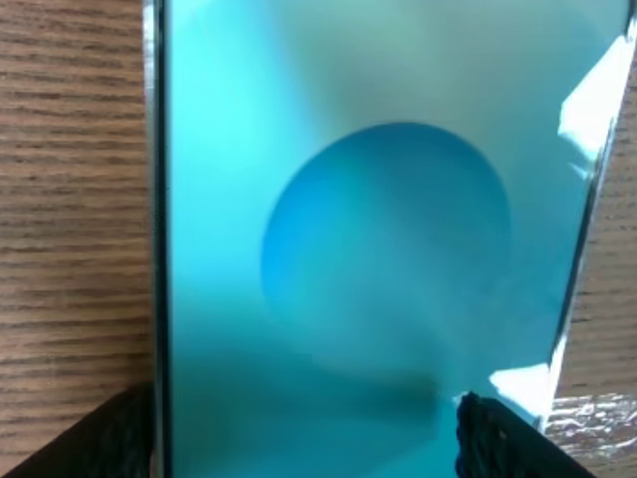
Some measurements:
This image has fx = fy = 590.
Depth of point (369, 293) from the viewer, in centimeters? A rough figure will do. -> roughly 9cm
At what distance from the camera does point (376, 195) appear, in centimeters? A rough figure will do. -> roughly 9cm
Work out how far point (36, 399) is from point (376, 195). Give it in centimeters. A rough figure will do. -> roughly 6cm
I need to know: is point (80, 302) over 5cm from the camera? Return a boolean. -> true
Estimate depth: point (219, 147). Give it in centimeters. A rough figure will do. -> roughly 8cm
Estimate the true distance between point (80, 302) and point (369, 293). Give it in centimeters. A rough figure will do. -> roughly 4cm
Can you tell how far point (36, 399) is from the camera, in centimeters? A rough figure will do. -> roughly 9cm
